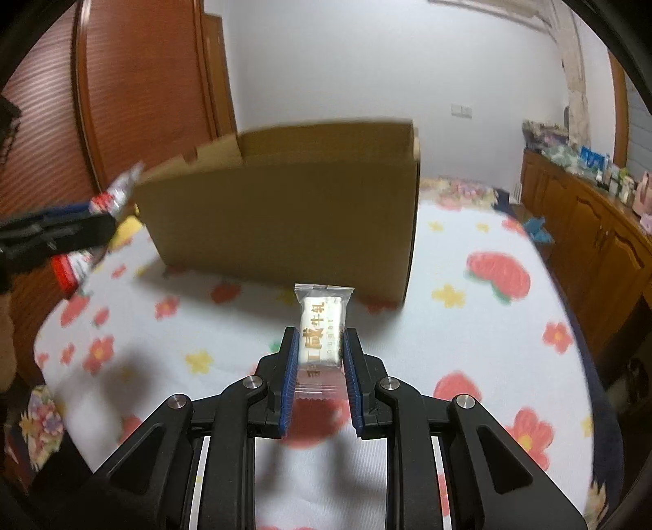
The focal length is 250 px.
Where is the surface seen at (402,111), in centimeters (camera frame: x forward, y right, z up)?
(157.8, 63.7, 121.8)

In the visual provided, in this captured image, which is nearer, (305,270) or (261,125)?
(305,270)

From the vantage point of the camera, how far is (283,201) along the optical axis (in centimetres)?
17.1

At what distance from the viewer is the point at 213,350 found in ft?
0.61

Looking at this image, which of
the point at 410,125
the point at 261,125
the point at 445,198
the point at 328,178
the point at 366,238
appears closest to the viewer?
the point at 328,178

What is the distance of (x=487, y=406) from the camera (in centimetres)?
12.0

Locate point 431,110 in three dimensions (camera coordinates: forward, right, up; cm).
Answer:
(149.2, 85.5, 121.7)

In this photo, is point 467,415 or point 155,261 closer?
point 467,415

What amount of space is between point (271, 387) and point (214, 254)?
19.3 cm

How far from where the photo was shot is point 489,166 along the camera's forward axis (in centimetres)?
158.5

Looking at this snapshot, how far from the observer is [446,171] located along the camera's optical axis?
5.769 ft

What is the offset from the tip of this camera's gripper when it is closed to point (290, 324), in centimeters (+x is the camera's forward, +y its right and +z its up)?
(7.2, -2.5, -0.8)

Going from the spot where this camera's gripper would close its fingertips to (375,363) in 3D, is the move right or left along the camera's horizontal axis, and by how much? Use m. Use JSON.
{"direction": "right", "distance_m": 0.021}

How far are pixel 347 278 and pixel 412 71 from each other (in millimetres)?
1985

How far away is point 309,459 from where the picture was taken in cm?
11.6

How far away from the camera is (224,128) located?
1840 millimetres

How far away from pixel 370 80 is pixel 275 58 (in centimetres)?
82.9

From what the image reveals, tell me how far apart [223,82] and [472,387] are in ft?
8.12

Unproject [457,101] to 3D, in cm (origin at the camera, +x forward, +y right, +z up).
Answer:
(136.9, 103.9, 127.1)

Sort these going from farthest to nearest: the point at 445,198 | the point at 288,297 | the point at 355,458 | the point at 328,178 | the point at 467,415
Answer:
the point at 445,198, the point at 288,297, the point at 328,178, the point at 355,458, the point at 467,415

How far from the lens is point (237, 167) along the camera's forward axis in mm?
162

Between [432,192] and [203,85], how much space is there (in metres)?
1.30

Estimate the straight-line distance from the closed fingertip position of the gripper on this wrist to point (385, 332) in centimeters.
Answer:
7.4

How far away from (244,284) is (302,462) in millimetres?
177

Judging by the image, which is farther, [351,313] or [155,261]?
[155,261]

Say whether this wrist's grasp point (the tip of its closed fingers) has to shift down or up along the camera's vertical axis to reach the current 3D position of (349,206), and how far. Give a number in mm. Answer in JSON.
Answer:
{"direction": "up", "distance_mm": 77}

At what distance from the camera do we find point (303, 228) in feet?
0.59
